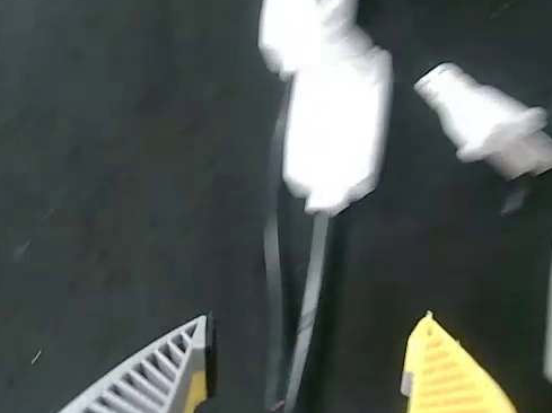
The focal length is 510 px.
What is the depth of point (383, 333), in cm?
17.0
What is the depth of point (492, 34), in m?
0.189
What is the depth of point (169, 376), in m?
0.105
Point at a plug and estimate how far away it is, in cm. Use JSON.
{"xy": [490, 126], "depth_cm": 16.8}
